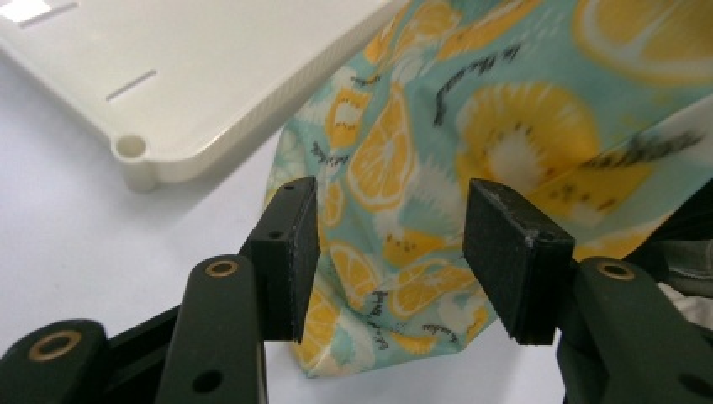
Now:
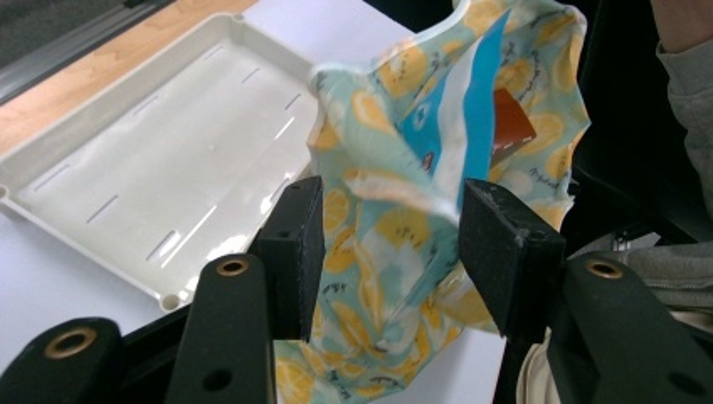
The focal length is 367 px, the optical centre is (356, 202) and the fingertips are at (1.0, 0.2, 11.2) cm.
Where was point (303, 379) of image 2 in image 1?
[323, 309]
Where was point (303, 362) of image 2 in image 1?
[325, 286]
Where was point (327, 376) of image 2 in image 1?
[365, 306]
